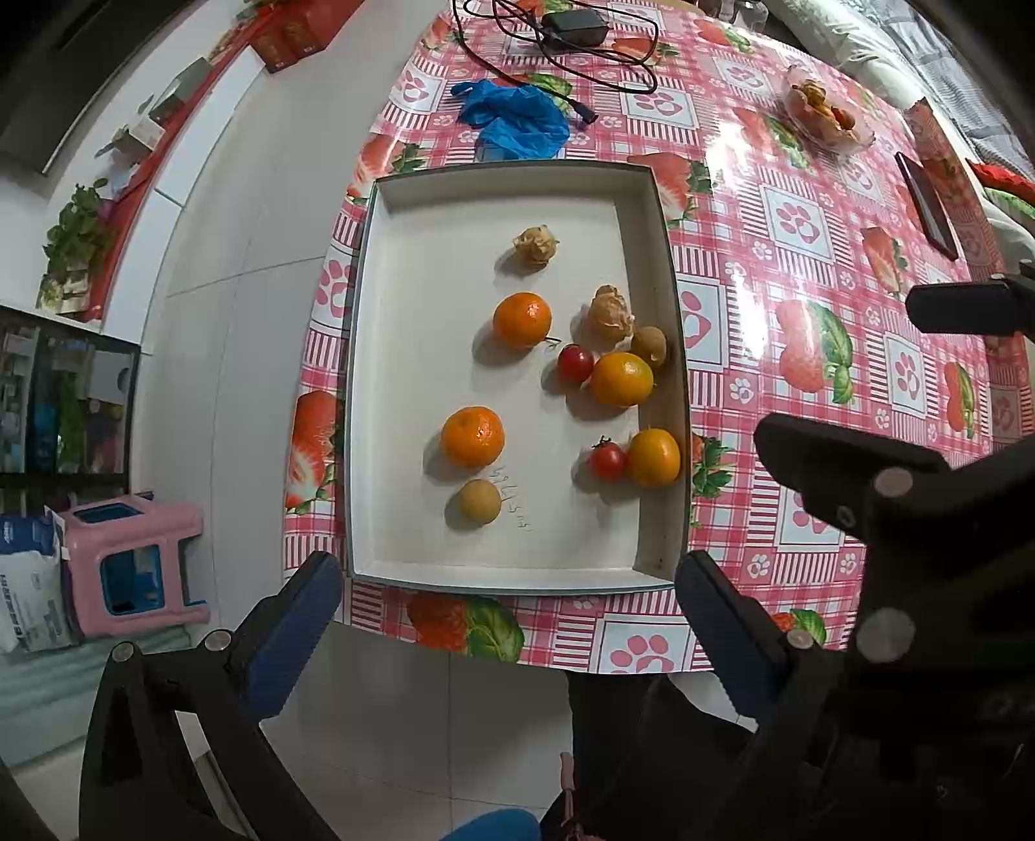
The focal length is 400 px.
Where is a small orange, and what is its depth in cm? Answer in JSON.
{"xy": [472, 433], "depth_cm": 22.4}
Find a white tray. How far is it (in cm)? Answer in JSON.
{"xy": [433, 279], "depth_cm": 26.5}
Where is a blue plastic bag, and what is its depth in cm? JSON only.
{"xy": [519, 121], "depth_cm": 26.1}
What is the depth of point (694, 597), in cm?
9.2
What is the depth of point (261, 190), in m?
0.92
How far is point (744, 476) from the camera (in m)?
0.24
